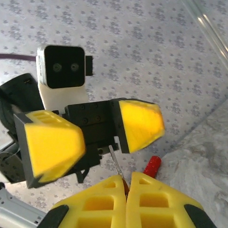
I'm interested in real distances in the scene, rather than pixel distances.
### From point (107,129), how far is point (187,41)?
about 0.665 m

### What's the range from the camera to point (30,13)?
about 0.658 m

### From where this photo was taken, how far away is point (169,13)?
about 0.702 m

